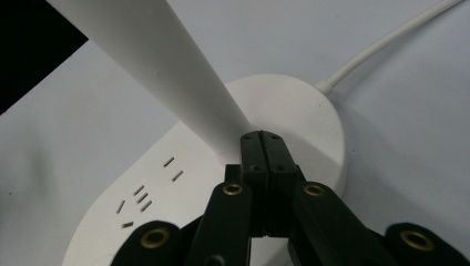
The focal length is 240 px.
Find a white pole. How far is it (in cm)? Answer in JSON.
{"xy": [135, 29], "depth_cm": 6.0}
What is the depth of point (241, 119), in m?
0.088
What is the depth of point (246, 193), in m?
0.066
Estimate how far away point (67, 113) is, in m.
0.291
